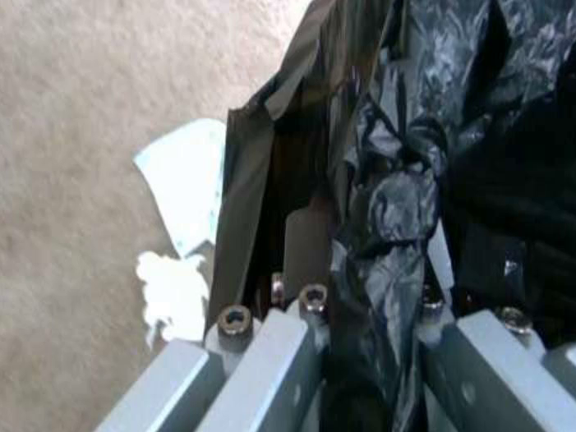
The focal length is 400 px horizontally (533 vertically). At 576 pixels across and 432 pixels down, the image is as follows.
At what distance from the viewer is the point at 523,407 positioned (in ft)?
0.239

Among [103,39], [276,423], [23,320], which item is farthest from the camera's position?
[103,39]

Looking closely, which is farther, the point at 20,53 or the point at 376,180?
the point at 20,53

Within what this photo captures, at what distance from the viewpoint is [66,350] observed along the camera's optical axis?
0.345 metres

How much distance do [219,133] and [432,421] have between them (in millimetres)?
349

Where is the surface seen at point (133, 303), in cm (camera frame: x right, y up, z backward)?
(-14.2, -6.0, -37.7)

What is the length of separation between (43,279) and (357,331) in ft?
1.096

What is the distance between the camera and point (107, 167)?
38.2 centimetres

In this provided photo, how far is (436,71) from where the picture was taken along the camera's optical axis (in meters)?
0.097

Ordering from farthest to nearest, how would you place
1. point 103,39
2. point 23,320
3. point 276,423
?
point 103,39
point 23,320
point 276,423

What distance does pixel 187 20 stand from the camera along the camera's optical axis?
44.5 cm

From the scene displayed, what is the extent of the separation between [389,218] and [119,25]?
39.2 centimetres

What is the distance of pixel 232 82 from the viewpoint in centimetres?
46.3

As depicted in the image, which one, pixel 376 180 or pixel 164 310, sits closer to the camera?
pixel 376 180

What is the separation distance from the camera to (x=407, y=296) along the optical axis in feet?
0.315

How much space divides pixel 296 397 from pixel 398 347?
2.6 cm

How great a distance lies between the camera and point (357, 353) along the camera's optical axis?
0.094 metres

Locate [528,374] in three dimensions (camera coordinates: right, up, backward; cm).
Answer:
(4.8, -2.4, -7.8)

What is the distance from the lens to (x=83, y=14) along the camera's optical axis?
0.389 meters

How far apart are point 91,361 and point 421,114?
13.64 inches

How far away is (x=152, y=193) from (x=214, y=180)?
0.197ft

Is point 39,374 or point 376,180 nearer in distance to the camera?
point 376,180

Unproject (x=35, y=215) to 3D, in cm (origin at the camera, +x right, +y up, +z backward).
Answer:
(-21.3, 0.0, -34.8)
